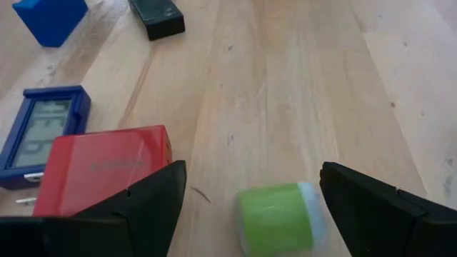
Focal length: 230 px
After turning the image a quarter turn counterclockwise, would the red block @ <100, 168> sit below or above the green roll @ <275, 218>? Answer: below
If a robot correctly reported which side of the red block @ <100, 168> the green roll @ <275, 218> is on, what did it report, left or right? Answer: right
